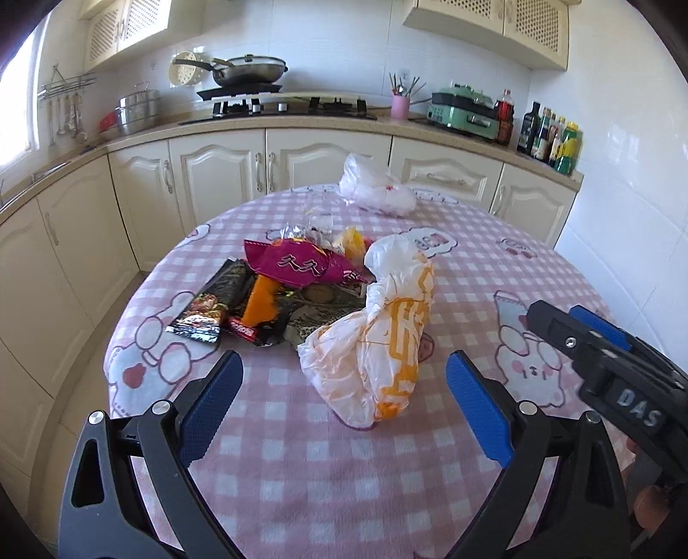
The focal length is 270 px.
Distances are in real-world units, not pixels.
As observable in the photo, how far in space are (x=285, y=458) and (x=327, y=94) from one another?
1021 millimetres

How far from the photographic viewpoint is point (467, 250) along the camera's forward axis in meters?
0.296

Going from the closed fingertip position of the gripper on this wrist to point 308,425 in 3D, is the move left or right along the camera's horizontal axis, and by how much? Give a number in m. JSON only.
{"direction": "left", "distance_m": 0.020}

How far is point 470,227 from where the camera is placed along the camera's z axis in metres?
0.350

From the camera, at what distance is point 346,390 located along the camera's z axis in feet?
0.413

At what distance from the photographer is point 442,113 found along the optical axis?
0.828 meters

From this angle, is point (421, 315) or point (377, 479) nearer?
point (377, 479)

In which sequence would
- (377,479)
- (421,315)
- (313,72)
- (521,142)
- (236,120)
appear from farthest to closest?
(313,72), (521,142), (236,120), (421,315), (377,479)

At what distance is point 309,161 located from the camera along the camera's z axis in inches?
31.37

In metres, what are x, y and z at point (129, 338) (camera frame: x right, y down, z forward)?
(-0.168, 0.046, 0.154)

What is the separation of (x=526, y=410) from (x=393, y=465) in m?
0.084

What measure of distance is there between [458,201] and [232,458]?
18.39 inches

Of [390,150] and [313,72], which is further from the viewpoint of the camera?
[313,72]

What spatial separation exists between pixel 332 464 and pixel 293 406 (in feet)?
0.137

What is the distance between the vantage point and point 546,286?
254mm

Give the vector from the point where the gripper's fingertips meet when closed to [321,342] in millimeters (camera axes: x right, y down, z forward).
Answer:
(-11, -3, 4)

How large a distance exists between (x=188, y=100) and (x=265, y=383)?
1.645m

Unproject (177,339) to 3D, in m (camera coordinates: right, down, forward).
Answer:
(-0.122, 0.044, 0.165)

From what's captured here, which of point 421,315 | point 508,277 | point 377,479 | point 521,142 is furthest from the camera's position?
point 521,142

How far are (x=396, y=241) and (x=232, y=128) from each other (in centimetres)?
82.5

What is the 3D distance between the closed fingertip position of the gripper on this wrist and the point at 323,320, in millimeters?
57

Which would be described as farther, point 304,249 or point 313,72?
point 313,72

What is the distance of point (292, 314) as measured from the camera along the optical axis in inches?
7.10

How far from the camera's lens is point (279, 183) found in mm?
850

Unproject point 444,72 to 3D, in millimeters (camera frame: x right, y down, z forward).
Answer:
(502, -1037, 953)

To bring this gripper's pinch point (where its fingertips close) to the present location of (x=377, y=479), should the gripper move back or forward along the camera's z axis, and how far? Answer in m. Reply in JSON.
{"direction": "back", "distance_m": 0.022}

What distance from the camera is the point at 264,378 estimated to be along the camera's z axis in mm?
153
